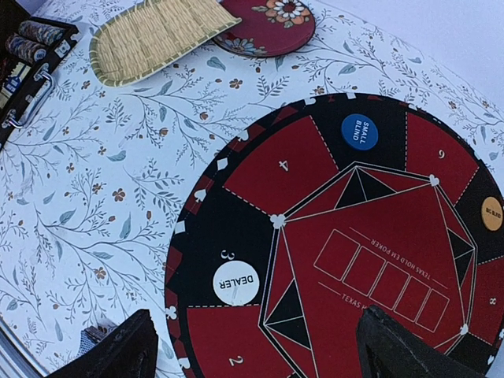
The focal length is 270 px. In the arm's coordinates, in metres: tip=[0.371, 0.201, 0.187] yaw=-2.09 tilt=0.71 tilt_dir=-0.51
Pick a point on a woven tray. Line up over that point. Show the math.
Woven tray: at (156, 31)
Going straight down, the gripper lands at: (258, 285)
Error right in the image ≈ -0.144 m
Error up in the image ≈ 0.349 m
Image right, in the arm's axes = (cos(yaw), sin(yaw)) = (cos(-2.09), sin(-2.09)) = (-0.496, -0.868)
Image up, in the arm's axes = (-sin(yaw), cos(yaw)) = (0.868, -0.496)
Move = error right × image right + error up × image up = -0.144 × (-0.496, -0.868) + 0.349 × (0.868, -0.496) = (0.374, -0.048) m
Target = tip + move = (0.371, 0.201) + (0.374, -0.048) = (0.745, 0.153) m
Distance to move = √(0.374² + (-0.048)²) = 0.377 m
Already lined up (within 0.02 m)? 0.377 ≥ 0.02, so no
